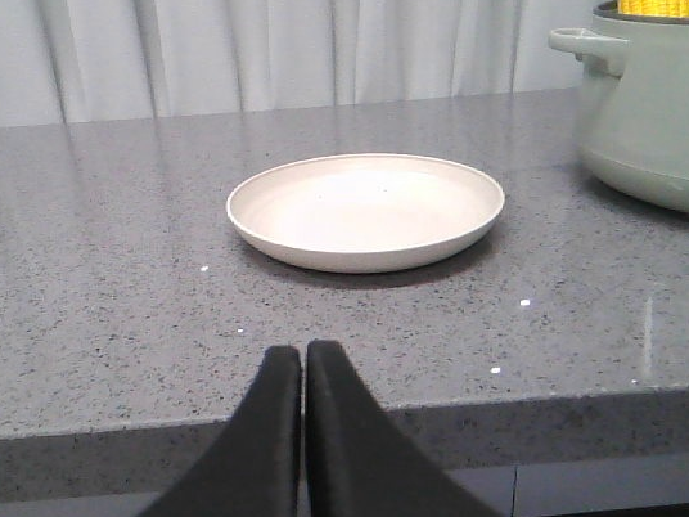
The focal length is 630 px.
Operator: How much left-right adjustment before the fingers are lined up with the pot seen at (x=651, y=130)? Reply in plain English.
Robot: The off-center distance of the pot seen at (x=651, y=130) from the gripper centerline is 238 mm to the right.
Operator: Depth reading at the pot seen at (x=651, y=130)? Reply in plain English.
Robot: The camera sees the pot seen at (x=651, y=130) at a depth of 421 mm.
